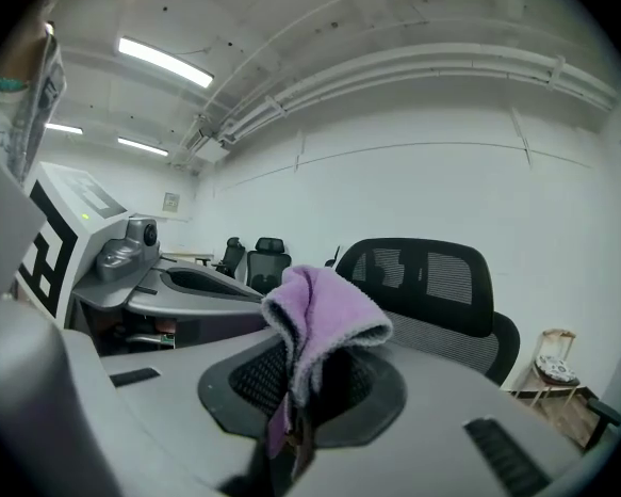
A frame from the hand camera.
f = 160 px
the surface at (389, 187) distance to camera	4.3ft
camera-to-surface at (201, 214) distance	11.7ft
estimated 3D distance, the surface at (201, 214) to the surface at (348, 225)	12.4ft
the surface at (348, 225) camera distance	4.9ft
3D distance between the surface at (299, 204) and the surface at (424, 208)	4.2ft
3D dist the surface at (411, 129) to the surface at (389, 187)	2.1ft
